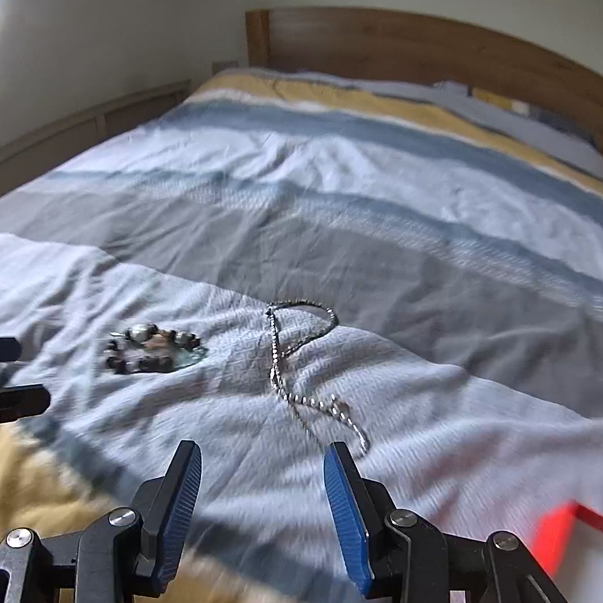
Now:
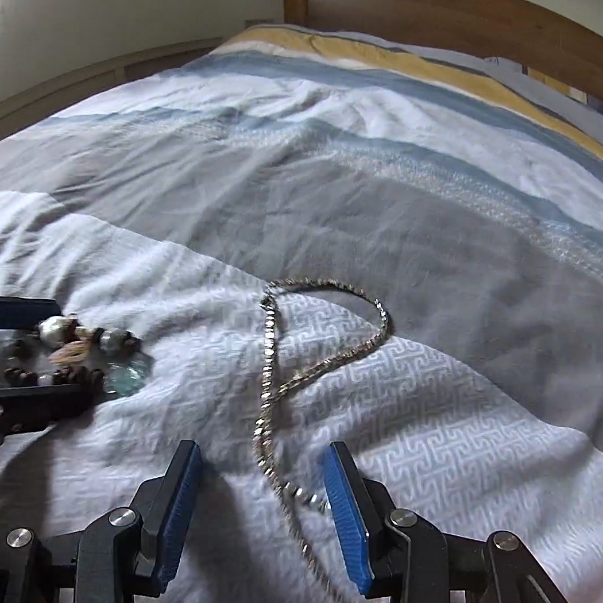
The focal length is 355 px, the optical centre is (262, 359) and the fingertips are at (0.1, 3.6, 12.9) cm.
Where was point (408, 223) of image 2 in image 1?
[348, 260]
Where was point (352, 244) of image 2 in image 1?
[313, 277]
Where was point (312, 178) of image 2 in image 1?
[287, 234]
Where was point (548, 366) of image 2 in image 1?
[437, 334]
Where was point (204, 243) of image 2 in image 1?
[226, 283]
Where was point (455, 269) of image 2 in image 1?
[377, 286]
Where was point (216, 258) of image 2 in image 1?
[236, 292]
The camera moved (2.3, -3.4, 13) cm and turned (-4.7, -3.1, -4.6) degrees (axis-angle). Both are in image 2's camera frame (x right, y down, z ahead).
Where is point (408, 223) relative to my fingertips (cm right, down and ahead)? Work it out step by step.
Match in image 1: (348, 260)
Lens distortion: too large to triangulate
Depth ≈ 19.7 cm
Right of the camera ≈ 9.1 cm
Down from the camera ≈ -8.5 cm
Offset = (right, down, depth) − fingertips = (9.1, -8.5, 19.7) − (0.1, 3.6, 12.9) = (9.0, -12.1, 6.8) cm
Between the fingers? no
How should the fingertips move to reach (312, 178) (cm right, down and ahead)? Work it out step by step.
Match in image 1: (287, 234)
Lens distortion: too large to triangulate
Depth ≈ 23.2 cm
Right of the camera ≈ 3.6 cm
Down from the camera ≈ -13.1 cm
Offset = (right, down, depth) − fingertips = (3.6, -13.1, 23.2) − (0.1, 3.6, 12.9) = (3.5, -16.7, 10.3) cm
Between the fingers? no
